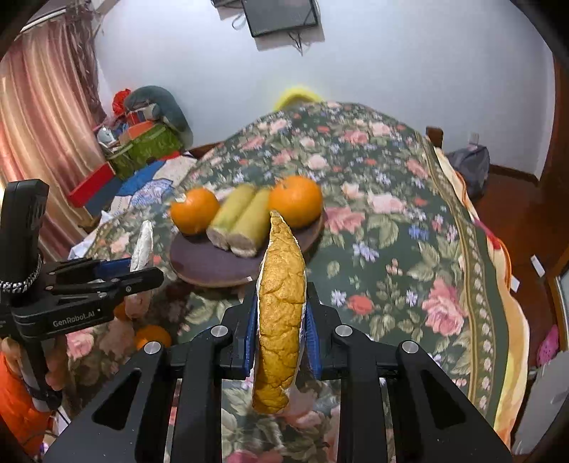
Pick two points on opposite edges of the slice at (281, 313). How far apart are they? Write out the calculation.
Physical span ≈ 1.9 cm
Edge pixels: (259, 312), (303, 314)
Span in the image = √((303 - 259)² + (314 - 312)²) = 44 px
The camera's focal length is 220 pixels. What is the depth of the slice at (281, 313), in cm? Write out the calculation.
Distance from the camera = focal length × physical span / span in the image = 220 × 1.9 / 44 = 9.5 cm
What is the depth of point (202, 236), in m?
0.281
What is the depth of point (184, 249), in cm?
26.2
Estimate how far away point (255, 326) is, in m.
0.089
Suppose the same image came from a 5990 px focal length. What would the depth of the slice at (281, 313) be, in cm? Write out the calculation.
Distance from the camera = focal length × physical span / span in the image = 5990 × 1.9 / 44 = 258.7 cm
